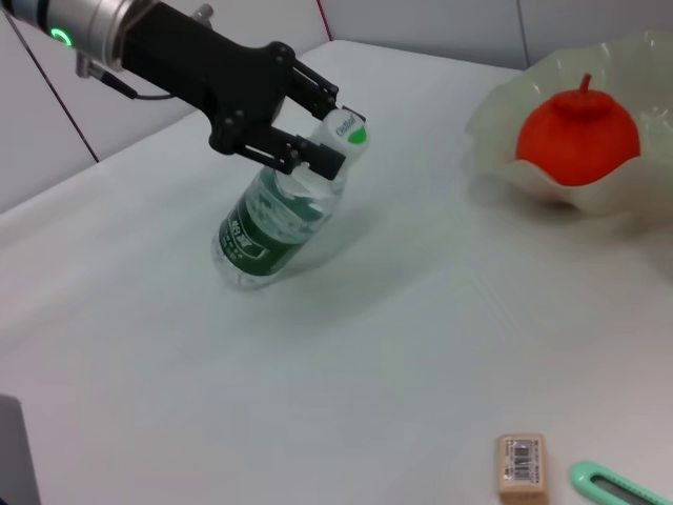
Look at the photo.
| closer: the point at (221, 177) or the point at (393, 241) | The point at (393, 241). |
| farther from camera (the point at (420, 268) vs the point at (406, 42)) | The point at (406, 42). |
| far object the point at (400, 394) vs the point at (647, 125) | The point at (647, 125). |
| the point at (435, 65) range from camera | 779 mm. |
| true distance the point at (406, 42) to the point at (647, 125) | 422 mm. |
